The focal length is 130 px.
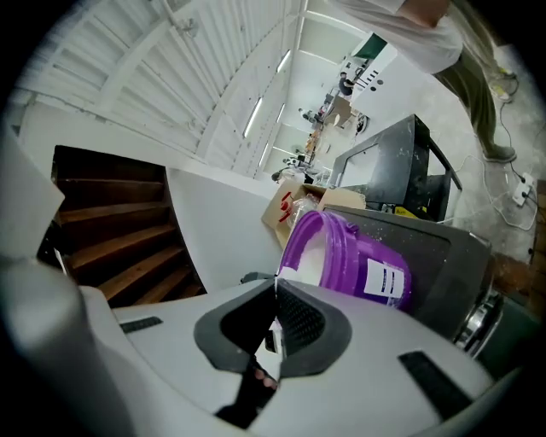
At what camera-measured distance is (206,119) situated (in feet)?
5.652

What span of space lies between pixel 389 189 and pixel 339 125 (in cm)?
399.7

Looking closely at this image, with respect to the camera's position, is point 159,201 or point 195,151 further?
point 195,151

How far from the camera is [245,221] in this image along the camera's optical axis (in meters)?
1.486

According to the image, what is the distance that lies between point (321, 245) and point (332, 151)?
471.3 centimetres

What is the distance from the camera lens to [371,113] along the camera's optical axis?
5.913 ft

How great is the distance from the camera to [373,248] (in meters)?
0.127

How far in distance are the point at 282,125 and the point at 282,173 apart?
12.891 feet

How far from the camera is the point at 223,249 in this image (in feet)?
4.883

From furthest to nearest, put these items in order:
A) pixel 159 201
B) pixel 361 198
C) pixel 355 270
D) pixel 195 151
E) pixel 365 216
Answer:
pixel 195 151 > pixel 159 201 > pixel 361 198 > pixel 365 216 > pixel 355 270

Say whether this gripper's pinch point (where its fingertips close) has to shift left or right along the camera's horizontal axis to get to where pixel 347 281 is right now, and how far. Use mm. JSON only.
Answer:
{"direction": "right", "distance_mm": 67}

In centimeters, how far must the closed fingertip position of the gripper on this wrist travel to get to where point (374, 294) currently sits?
11.1

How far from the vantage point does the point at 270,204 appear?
1.463 metres

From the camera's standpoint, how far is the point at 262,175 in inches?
210.09

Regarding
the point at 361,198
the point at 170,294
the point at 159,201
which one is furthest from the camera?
the point at 159,201

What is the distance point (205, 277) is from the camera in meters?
1.495

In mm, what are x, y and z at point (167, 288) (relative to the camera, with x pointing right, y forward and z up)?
(-1091, 964, -720)

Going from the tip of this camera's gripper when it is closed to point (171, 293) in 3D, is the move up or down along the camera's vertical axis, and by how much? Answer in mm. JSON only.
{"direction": "down", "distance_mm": 732}

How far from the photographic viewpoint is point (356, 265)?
10.0cm

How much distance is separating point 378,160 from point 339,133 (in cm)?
421.2

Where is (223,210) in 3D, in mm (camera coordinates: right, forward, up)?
(-632, 1455, 78)

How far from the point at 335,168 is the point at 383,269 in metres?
1.377

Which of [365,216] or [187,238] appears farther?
[187,238]

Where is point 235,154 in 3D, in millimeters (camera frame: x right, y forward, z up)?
(-1221, 3473, 1819)

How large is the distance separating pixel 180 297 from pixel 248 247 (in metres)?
1.016

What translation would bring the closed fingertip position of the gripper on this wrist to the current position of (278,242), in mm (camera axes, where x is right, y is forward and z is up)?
(29, 1425, -258)

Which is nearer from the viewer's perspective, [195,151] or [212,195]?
[212,195]
